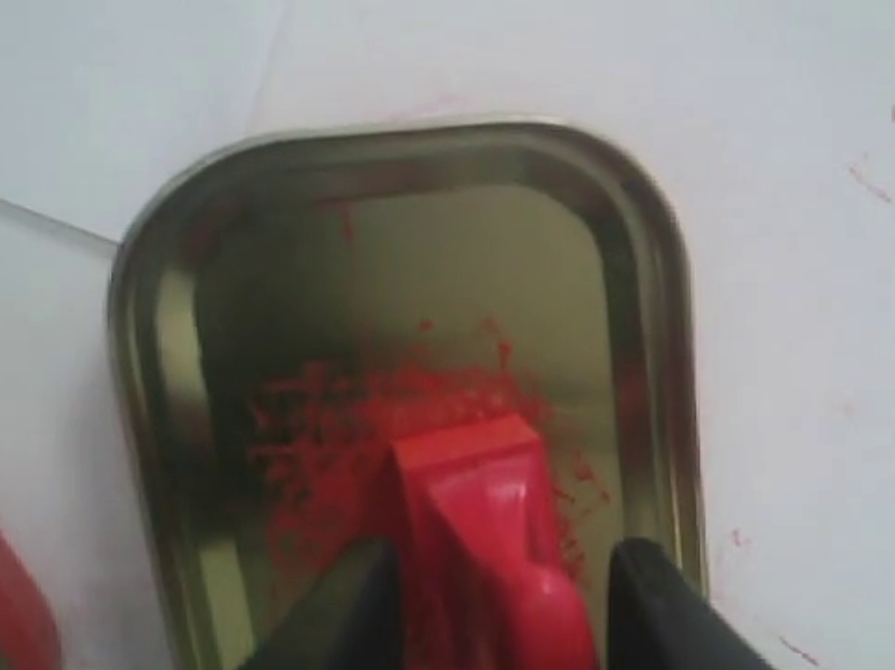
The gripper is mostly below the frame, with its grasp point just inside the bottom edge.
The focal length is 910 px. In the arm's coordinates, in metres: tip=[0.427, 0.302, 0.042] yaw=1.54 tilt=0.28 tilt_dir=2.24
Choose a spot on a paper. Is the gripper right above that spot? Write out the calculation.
Paper: pixel (56, 106)
Where the gripper would land: (498, 646)
Gap right in the picture ≈ -0.058 m
Gap up in the picture ≈ 0.070 m
Picture right, in the arm's axes = (cos(yaw), sin(yaw)) = (cos(1.54), sin(1.54)) = (0.031, 1.000)
Picture up, in the arm's axes = (-sin(yaw), cos(yaw)) = (-1.000, 0.031)
Move = gap right × picture right + gap up × picture up = -0.058 × (0.031, 1.000) + 0.070 × (-1.000, 0.031) = (-0.072, -0.056) m
New position = tip + move = (0.427, 0.302) + (-0.072, -0.056) = (0.355, 0.246) m
Distance to move = √((-0.072)² + (-0.056)²) = 0.091 m
Lined up (within 0.02 m)? 0.091 ≥ 0.02, so no
